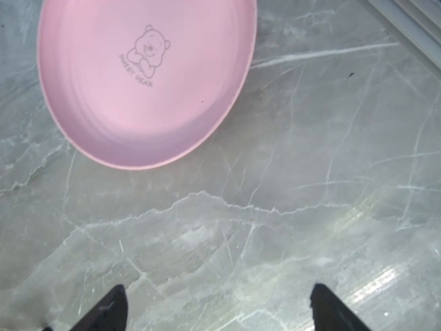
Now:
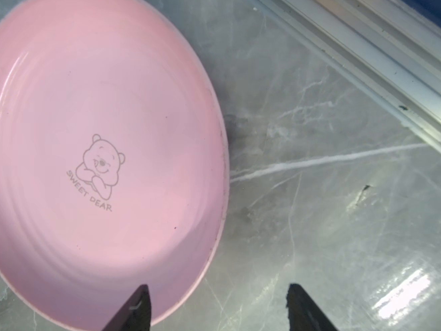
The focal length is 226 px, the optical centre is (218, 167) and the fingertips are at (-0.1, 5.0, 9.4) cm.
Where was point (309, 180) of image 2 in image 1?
[310, 68]
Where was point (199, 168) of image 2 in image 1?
[228, 52]
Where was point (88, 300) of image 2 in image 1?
[127, 156]
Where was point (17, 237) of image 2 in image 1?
[72, 107]
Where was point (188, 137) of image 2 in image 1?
[224, 27]
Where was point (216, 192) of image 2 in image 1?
[238, 71]
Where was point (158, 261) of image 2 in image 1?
[184, 127]
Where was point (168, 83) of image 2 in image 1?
out of view
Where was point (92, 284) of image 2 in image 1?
[127, 145]
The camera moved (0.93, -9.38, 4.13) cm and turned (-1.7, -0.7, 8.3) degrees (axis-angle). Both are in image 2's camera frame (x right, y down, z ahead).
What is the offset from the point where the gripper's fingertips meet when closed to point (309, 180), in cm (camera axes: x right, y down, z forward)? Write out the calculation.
Same point in image 1: (310, 68)
Lens distortion: small
Without the rotation = (310, 68) rotated by (1.7, 0.7, -8.3) degrees = (299, 47)
Parallax in y = 47 - 180 = -133 px
Pixels from centre = 47 - 167 = -120 px
Depth = (focal length * move down - pixels from centre * move ahead) / parallax = (226 * (-9.38) - (-120) * 4.13) / (-133) = (-2119.88 - (-495.6)) / (-133) = -1624.28 / (-133) = 12.2 cm
Right of the camera = (x - centre x) * depth / focal length = (309 - 218) * 12.2 / 226 = 4.9 cm
Down from the camera = (y - centre y) * depth / focal length = (180 - 167) * 12.2 / 226 = 0.7 cm
From the fingertips = (right, down, depth) - fingertips = (4.9, 0.7, 12.2) - (-0.1, 5.0, 9.4) = (5.0, -4.3, 2.8) cm
Would closing now pinch that exact spot? no
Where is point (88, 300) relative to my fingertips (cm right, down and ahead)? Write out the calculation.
Same point in image 1: (127, 156)
Lens distortion: small
Without the rotation = (127, 156) rotated by (1.7, 0.7, -8.3) degrees = (129, 162)
Parallax in y = 162 - 300 = -138 px
Pixels from centre = 162 - 167 = -5 px
Depth = (focal length * move down - pixels from centre * move ahead) / parallax = (226 * (-9.38) - (-5) * 4.13) / (-138) = (-2119.88 - (-20.65)) / (-138) = -2099.23 / (-138) = 15.2 cm
Right of the camera: about -8.8 cm
Down from the camera: about 8.4 cm
From the fingertips = (right, down, depth) - fingertips = (-8.8, 8.4, 15.2) - (-0.1, 5.0, 9.4) = (-8.7, 3.4, 5.8) cm
Would closing now pinch that exact spot? no
